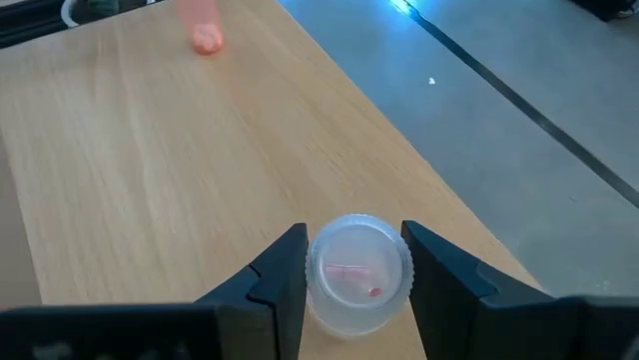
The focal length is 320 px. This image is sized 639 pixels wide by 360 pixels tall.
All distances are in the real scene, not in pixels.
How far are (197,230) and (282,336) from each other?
108 millimetres

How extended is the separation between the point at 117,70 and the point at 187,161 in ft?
0.296

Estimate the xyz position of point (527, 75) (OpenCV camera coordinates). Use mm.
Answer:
(1033, -542, 1638)

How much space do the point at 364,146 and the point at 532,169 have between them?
1.418m

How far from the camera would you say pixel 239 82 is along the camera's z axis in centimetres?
20.8

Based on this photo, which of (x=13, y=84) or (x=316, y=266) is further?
(x=13, y=84)

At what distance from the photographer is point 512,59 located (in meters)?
1.692

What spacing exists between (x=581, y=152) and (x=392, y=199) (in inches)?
65.33

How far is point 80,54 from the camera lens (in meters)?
0.213

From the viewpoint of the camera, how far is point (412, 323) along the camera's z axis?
0.470ft

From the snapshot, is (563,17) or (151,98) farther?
(563,17)

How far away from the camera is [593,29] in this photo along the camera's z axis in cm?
183.0

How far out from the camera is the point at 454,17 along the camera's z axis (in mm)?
1839

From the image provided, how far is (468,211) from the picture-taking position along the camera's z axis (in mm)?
171

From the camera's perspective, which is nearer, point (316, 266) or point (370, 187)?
point (316, 266)

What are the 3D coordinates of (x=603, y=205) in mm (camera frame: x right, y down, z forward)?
(1102, 97, 1267)

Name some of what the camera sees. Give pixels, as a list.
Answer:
- clear bottle (357, 272)

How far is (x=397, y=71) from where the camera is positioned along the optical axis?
61.86 inches
